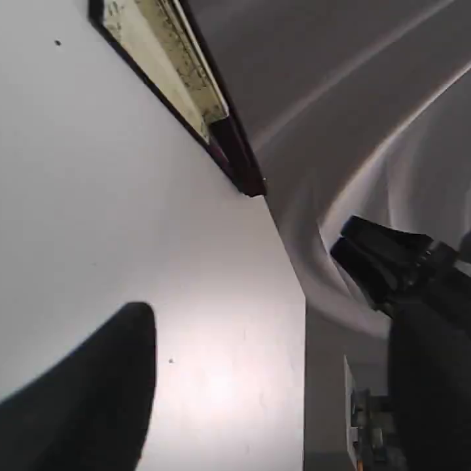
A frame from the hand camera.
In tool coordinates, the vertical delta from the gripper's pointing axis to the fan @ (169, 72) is 0.4 cm up.
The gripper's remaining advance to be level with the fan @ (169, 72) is 38.5 cm.
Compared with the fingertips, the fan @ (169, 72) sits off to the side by 7.8 cm to the left.
